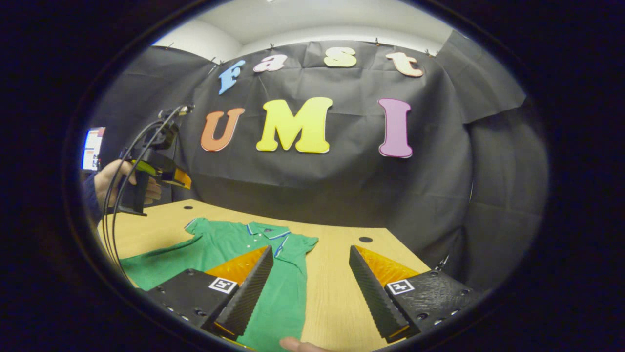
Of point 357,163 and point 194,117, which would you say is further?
point 194,117

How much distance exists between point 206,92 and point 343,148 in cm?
111.7

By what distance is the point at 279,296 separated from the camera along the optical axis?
0.226 meters

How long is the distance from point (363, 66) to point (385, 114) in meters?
0.413

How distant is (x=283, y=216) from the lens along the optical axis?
718 mm

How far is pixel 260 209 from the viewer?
2.389ft

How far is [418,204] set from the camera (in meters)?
0.585

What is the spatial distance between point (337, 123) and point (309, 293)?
0.696 meters

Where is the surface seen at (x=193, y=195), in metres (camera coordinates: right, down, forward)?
(-0.772, 0.108, 0.780)

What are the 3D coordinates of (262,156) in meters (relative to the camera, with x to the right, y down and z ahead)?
(-0.238, -0.126, 0.697)

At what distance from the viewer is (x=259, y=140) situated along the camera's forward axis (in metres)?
0.707

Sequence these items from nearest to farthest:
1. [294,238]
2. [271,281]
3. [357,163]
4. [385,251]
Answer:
[271,281], [385,251], [294,238], [357,163]

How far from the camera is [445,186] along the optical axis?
529mm

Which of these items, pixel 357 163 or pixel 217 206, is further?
pixel 217 206

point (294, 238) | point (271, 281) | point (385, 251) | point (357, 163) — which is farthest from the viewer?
point (357, 163)

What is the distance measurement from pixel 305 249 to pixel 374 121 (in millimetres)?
630

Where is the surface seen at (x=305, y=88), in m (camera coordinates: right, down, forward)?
(-0.041, -0.546, 0.690)

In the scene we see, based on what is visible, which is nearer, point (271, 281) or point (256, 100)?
point (271, 281)

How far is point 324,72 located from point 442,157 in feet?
2.596

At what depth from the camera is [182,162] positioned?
75.2cm

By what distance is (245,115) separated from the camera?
0.733 m

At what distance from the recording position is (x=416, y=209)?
587 millimetres

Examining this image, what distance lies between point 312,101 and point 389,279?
0.788 metres
